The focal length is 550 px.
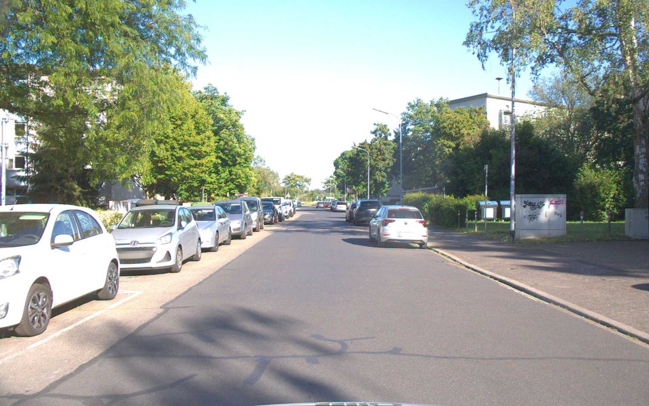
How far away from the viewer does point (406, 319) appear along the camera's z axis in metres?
7.18

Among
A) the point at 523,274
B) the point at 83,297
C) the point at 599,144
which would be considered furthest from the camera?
the point at 599,144

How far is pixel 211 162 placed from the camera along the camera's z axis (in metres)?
41.8

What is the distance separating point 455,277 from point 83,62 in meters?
12.7

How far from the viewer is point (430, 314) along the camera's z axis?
7.64 metres

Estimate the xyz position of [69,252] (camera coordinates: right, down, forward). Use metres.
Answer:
(-3.53, 0.69, 7.41)

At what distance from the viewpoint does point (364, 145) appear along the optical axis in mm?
79031

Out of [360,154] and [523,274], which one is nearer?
[523,274]

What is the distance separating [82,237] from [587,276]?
385 inches

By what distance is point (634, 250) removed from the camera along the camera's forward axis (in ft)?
50.8

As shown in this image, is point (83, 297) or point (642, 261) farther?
point (642, 261)

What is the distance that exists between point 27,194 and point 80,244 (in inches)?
1511

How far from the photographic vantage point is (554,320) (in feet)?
24.0

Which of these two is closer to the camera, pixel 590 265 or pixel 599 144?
pixel 590 265

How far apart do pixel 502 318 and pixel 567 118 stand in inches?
3033

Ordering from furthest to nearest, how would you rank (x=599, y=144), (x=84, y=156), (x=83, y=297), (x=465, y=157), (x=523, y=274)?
(x=599, y=144) > (x=465, y=157) > (x=84, y=156) > (x=523, y=274) > (x=83, y=297)

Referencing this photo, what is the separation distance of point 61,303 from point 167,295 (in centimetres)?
205

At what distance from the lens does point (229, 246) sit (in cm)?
1944

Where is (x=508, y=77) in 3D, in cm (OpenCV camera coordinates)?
(586, -381, 1794)

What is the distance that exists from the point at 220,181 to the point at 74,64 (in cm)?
3294

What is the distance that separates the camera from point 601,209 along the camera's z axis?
31.8 meters

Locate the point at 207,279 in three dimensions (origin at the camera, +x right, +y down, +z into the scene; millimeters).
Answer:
(-2500, 1551, 11163)

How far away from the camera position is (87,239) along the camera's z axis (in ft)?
26.6
